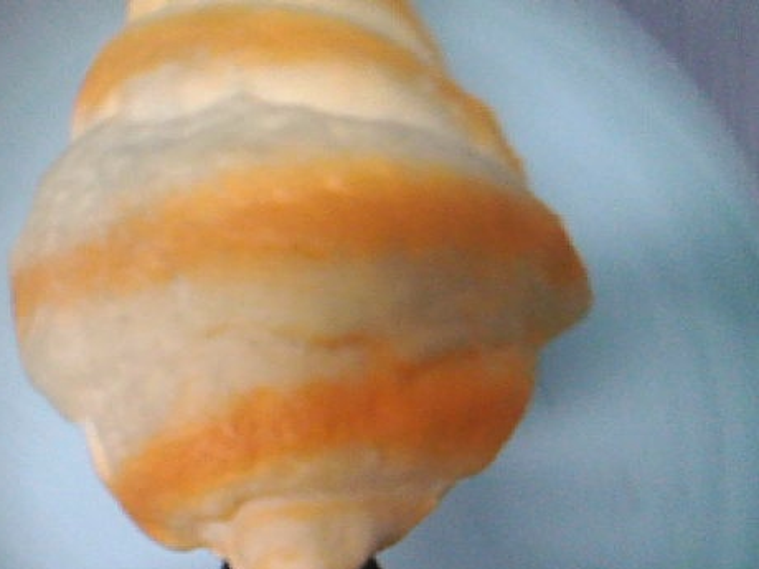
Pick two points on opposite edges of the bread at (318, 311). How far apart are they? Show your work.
Real size ≈ 8.3 cm
Opposite edges: (87, 75), (475, 470)
Size in pixels = √((475 − 87)² + (470 − 75)²) = 554 px
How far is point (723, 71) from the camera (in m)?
0.249
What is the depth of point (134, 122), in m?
0.115
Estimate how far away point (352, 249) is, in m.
0.101
